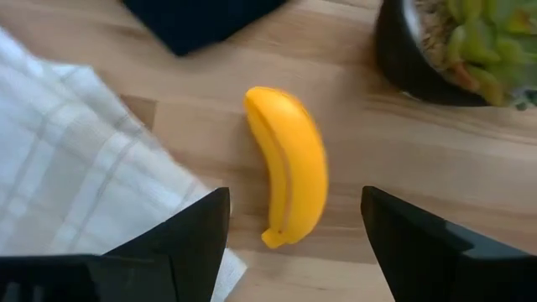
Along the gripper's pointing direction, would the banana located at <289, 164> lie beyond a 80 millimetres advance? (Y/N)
N
